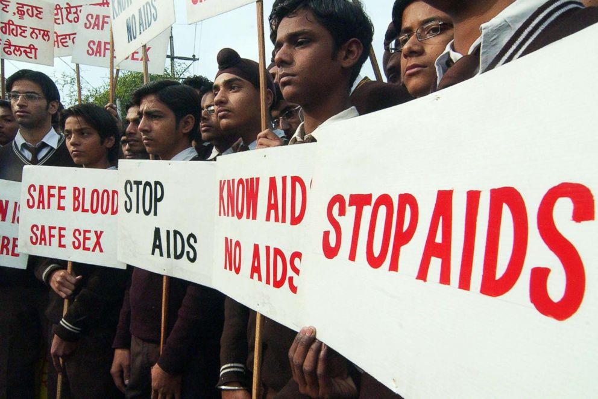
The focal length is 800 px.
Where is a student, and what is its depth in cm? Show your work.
Pixel: (240, 98)
Edges: (234, 51), (246, 150)
Span in pixels = √((246 − 234)² + (150 − 51)²) = 100 px
Actual span ≈ 28.9 cm
Distance = focal length × actual span ÷ span in pixels = 800 × 28.9 ÷ 100 = 231.2 cm
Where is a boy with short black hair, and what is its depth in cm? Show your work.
Pixel: (144, 288)
Edges: (169, 80), (169, 396)
Span in pixels = 396 − 80 = 316 px
Actual span ≈ 84.2 cm
Distance = focal length × actual span ÷ span in pixels = 800 × 84.2 ÷ 316 = 213.2 cm
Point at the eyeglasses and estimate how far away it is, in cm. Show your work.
Pixel: (421, 34)
Edges: (388, 48), (451, 23)
Span in pixels = √((451 − 388)² + (48 − 23)²) = 68 px
Actual span ≈ 15.3 cm
Distance = focal length × actual span ÷ span in pixels = 800 × 15.3 ÷ 68 = 180.0 cm
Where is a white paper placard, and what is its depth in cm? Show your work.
Pixel: (263, 228)
Edges: (263, 313), (264, 150)
Span in pixels = √((264 − 263)² + (313 − 150)²) = 163 px
Actual span ≈ 34.1 cm
Distance = focal length × actual span ÷ span in pixels = 800 × 34.1 ÷ 163 = 167.4 cm
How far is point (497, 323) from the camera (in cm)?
116.3
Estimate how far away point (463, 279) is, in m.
1.210
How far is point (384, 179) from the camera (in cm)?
133.6
